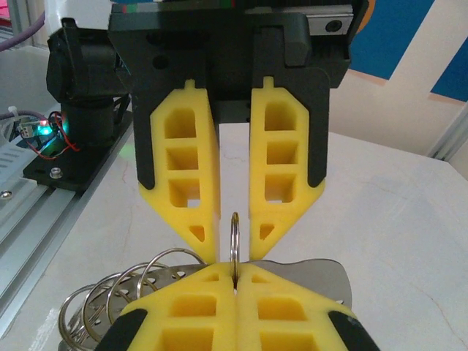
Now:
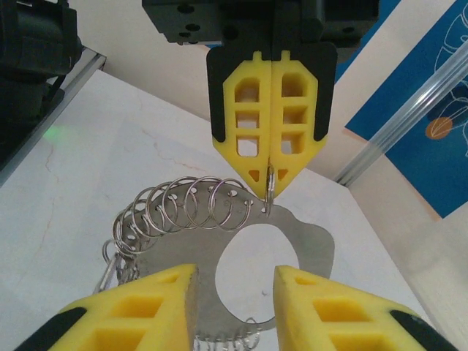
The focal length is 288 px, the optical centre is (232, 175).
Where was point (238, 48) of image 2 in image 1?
moved
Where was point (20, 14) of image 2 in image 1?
[83, 47]
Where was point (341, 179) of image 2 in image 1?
[437, 153]
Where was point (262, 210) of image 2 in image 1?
moved
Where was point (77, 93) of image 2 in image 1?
hidden
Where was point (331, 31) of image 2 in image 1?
moved
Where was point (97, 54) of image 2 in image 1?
hidden
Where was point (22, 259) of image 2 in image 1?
[109, 262]
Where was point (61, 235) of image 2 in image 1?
[140, 239]
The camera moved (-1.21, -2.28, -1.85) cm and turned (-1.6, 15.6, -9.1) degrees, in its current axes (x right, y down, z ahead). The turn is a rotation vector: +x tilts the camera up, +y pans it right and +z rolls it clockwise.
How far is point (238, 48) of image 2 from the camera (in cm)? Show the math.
In image 1: it moved, so can't triangulate
Depth: about 11.2 cm
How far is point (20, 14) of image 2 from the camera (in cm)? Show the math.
In image 1: (83, 47)
Lens distortion: small
Corrected for the turn = (83, 47) rotated by (1.6, -15.6, 9.1) degrees = (-9, -24)
Shift in y = -24 - 14 = -38 px
Pixels from centre = -24 - 175 = -199 px
Depth = (focal length * move down - pixels from centre * move ahead) / shift = (288 * (-2.28) - (-199) * (-1.85)) / (-38) = (-656.64 - 368.15) / (-38) = -1024.79 / (-38) = 27.0 cm
